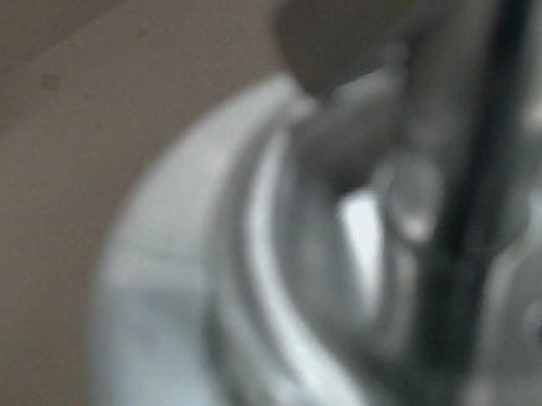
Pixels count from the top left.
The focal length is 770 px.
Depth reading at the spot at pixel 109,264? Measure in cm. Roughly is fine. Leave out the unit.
24

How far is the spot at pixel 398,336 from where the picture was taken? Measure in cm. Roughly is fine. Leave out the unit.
11

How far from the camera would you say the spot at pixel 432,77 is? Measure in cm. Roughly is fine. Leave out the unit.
9

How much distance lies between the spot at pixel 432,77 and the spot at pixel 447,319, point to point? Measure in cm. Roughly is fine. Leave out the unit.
4

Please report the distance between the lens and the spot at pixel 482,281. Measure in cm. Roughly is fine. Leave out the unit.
11

